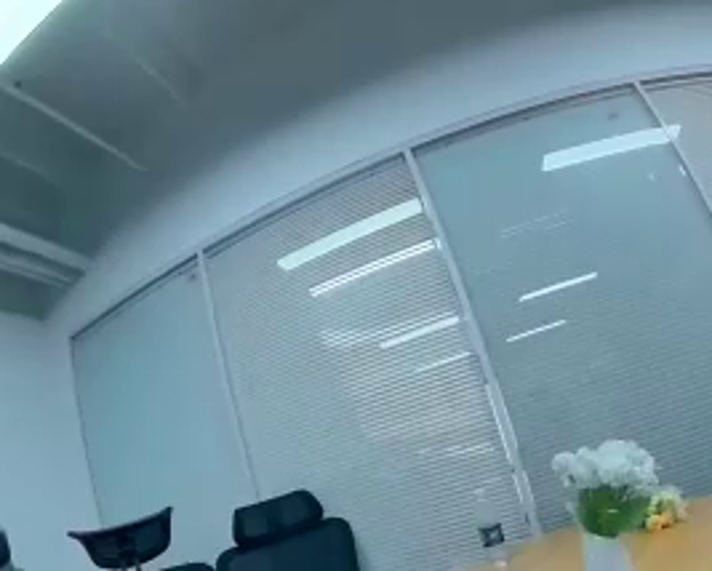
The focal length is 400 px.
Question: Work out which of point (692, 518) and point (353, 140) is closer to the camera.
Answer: point (692, 518)

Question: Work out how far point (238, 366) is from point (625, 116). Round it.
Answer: about 203 cm

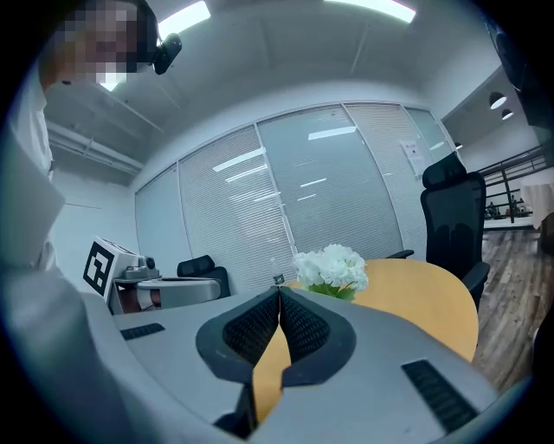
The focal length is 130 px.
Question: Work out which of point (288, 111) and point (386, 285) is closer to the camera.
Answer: point (386, 285)

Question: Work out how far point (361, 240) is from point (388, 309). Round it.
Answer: about 87 cm

